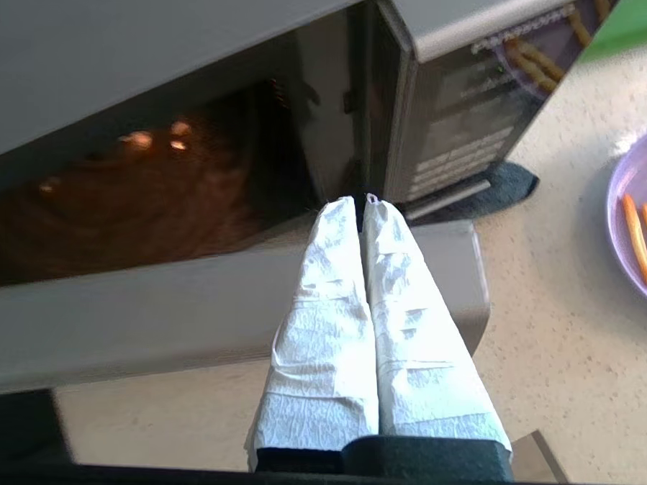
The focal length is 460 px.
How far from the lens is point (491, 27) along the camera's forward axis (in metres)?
0.164

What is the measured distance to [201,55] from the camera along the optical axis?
16.5cm

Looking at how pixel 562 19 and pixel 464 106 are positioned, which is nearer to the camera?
pixel 562 19

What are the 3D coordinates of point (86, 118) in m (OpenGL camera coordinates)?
(-0.087, 0.045, -0.166)

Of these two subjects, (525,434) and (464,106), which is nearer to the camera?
(464,106)

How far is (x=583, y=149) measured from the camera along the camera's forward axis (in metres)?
0.452

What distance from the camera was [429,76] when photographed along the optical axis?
17.7 centimetres

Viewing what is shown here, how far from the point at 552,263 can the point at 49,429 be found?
49.3 centimetres

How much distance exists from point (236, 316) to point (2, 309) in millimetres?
87

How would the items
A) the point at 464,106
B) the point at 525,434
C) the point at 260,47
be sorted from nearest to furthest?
the point at 260,47, the point at 464,106, the point at 525,434

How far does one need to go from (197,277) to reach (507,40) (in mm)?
144

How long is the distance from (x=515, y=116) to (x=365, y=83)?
102 mm

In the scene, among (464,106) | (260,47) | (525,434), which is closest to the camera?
(260,47)

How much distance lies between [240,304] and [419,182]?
0.640 ft

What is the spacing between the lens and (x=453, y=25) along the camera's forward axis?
16.0cm

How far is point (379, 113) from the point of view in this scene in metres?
0.216

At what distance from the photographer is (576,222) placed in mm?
437

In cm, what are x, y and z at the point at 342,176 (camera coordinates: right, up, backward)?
(1.2, 4.5, -31.7)

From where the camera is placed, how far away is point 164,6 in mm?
171

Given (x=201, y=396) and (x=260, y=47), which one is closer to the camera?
(x=260, y=47)

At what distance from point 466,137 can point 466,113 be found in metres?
0.036

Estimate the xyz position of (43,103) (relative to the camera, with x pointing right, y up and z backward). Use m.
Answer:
(-0.104, 0.052, -0.169)

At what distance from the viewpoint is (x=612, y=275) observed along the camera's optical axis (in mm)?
425
